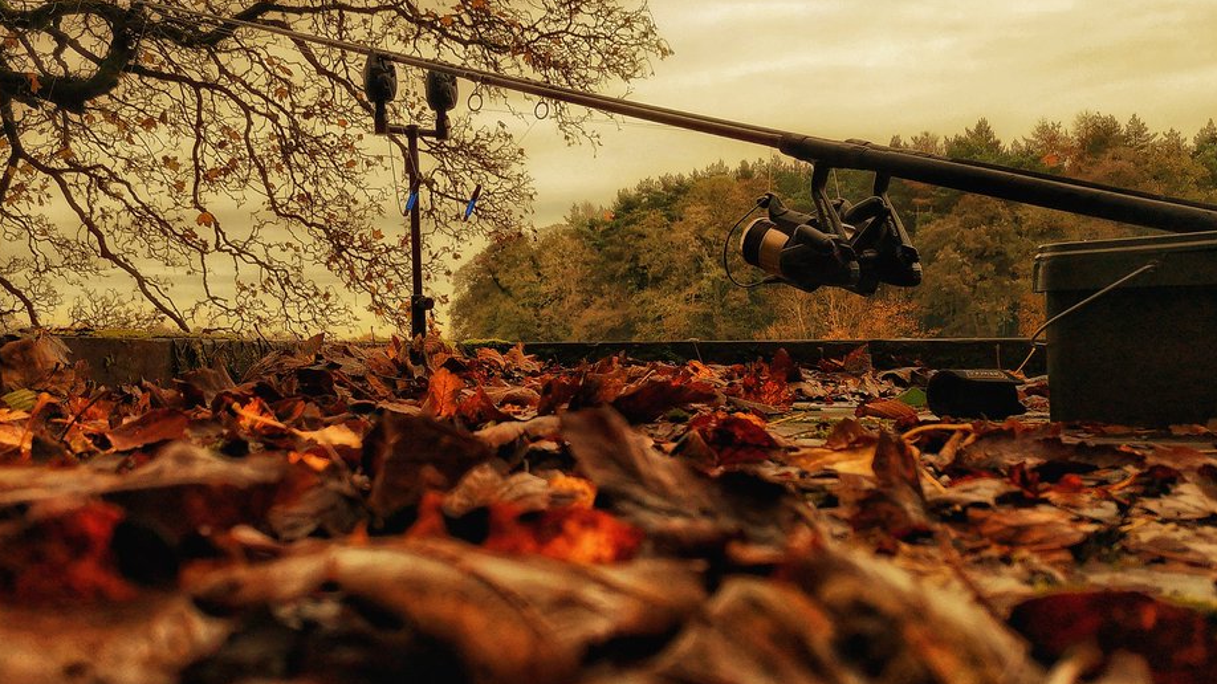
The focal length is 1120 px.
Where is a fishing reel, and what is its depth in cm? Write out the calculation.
Location: (833, 241)
Endpoints: (740, 235), (915, 249)
Apparent span = √((915 - 740)² + (249 - 235)²) = 176 px
Real span ≈ 15.5 cm
Depth = focal length · real span / apparent span = 1120 · 15.5 / 176 = 98.6 cm
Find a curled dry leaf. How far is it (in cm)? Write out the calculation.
Location: (484, 602)
Endpoints: (212, 578), (680, 621)
Apparent span = √((680 - 212)² + (621 - 578)²) = 470 px
Real span ≈ 8.0 cm
Depth = focal length · real span / apparent span = 1120 · 8.0 / 470 = 19.1 cm
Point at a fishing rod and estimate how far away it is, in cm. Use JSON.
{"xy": [831, 220], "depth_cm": 98.6}
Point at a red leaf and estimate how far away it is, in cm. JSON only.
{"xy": [1169, 659], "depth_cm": 19.8}
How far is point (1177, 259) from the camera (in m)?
0.748
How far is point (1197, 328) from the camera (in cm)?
77.8
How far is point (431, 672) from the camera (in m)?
0.186
